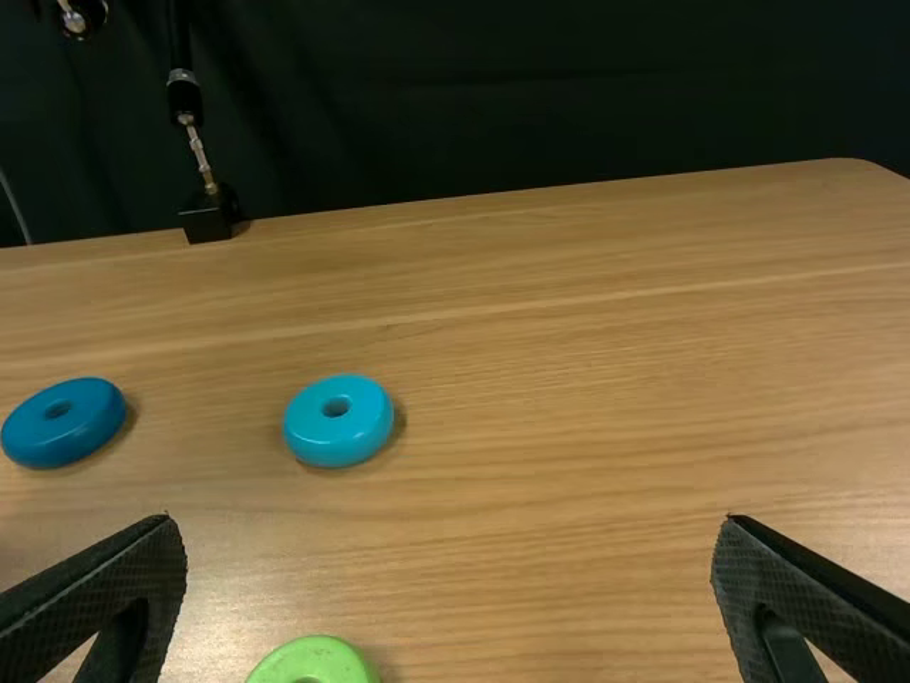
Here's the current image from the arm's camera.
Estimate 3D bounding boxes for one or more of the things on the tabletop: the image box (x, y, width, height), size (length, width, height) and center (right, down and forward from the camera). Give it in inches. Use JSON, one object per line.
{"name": "light blue ring", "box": [283, 374, 111, 94], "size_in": [2.3, 2.2, 0.8], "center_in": [-2.5, 1.9, 12.4]}

